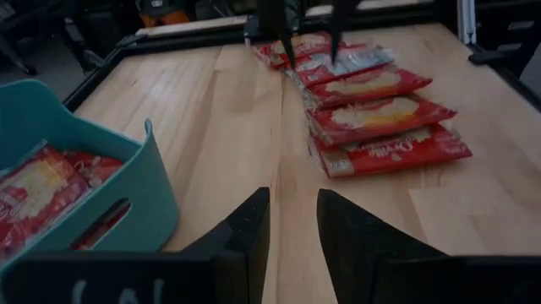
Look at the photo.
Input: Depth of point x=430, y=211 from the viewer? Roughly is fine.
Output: about 26 cm
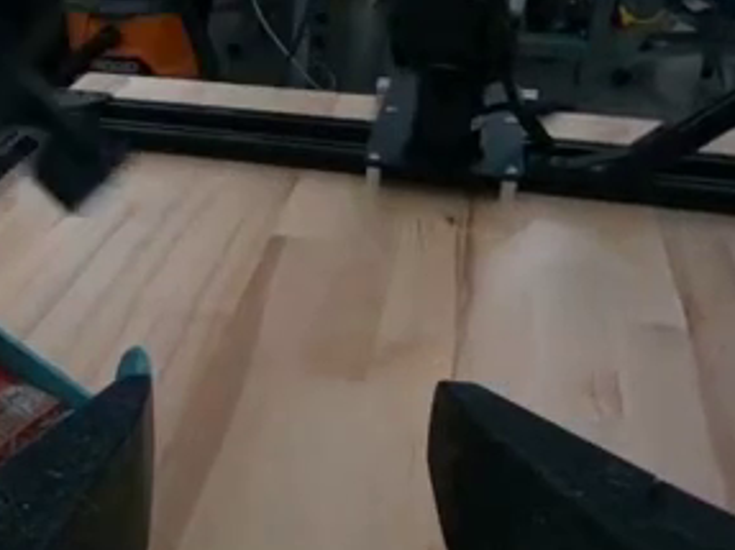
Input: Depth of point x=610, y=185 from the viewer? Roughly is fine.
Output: about 68 cm
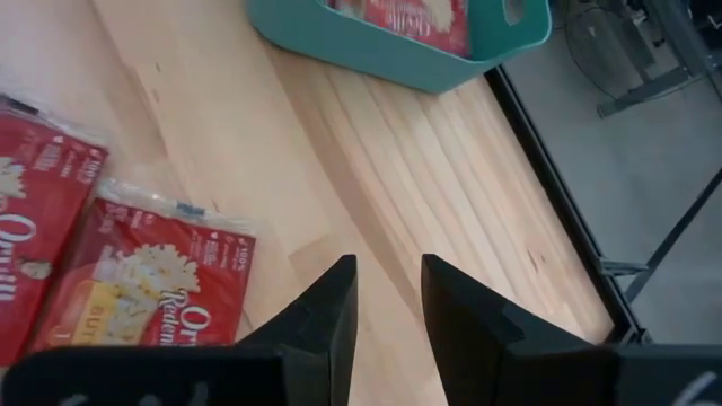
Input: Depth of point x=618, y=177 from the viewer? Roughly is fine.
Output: about 233 cm
